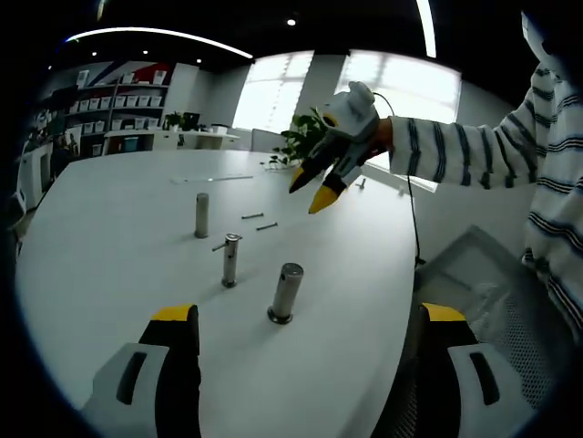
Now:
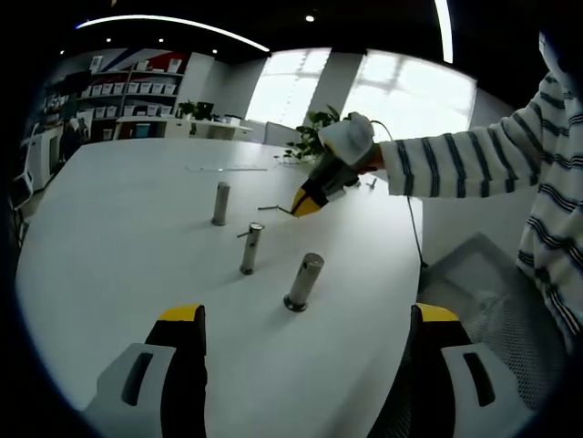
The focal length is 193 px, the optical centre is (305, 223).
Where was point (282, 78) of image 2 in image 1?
[267, 83]
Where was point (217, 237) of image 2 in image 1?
[199, 250]
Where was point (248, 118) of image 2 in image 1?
[235, 126]
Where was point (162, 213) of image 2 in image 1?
[145, 229]
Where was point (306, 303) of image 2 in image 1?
[291, 314]
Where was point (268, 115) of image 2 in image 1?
[254, 122]
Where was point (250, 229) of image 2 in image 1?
[227, 241]
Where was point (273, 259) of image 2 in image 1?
[257, 269]
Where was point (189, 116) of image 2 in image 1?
[176, 127]
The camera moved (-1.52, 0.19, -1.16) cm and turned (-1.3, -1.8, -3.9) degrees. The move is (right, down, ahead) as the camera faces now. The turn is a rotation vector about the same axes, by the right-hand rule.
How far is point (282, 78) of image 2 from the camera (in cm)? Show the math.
Same point in image 1: (267, 83)
Lens distortion: too large to triangulate
Estimated depth: about 315.1 cm
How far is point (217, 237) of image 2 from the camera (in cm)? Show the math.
Same point in image 1: (199, 250)
Lens distortion: too large to triangulate
Estimated depth: about 24.9 cm
